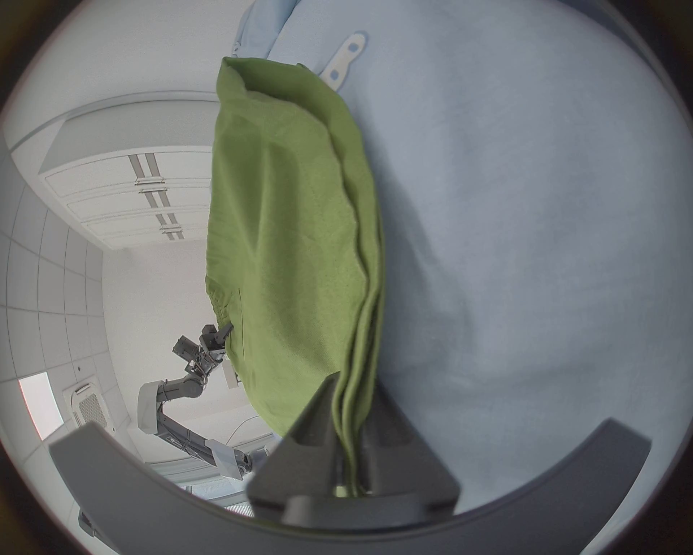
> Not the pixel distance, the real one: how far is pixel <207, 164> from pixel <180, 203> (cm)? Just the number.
57.4
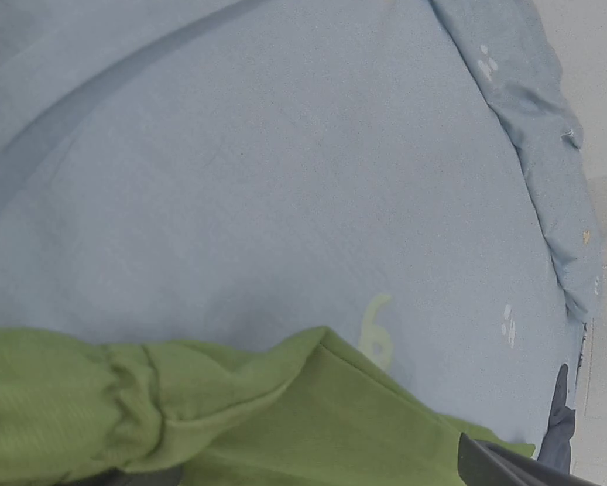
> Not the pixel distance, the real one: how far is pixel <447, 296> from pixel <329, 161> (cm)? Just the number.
11.1
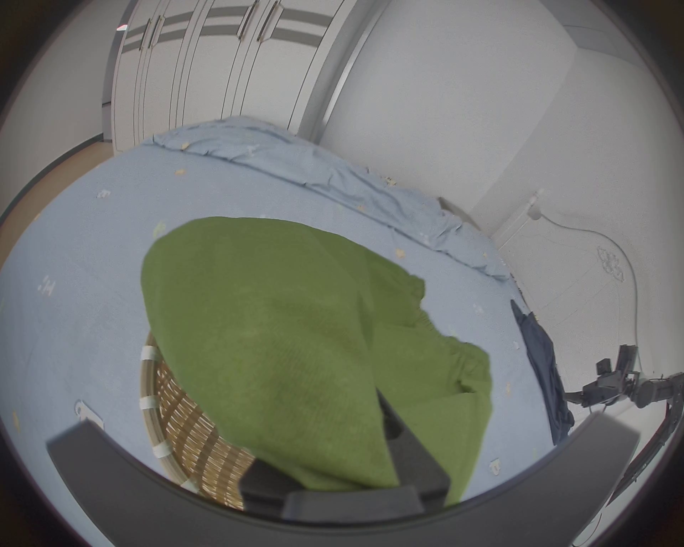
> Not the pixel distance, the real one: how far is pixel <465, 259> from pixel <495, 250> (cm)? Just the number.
36.0
